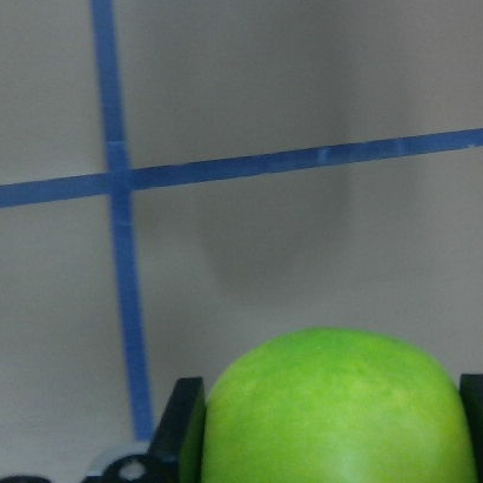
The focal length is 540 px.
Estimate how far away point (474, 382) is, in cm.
14.4
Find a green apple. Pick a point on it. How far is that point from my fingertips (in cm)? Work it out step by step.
Where the fingertips would meet: at (329, 398), depth ≈ 16.0 cm
Green apple: at (324, 406), depth ≈ 13.5 cm
Forward = object depth − fingertip depth = 13.5 − 16.0 = -2.5 cm
Right of the fingertips ≈ -0.3 cm
Down from the fingertips ≈ -0.7 cm
Distance = √(forward² + right² + down²) = √((-2.5)² + (-0.3)² + (-0.7)²) = 2.6 cm
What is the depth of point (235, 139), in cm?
26.6
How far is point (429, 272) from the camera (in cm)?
30.2
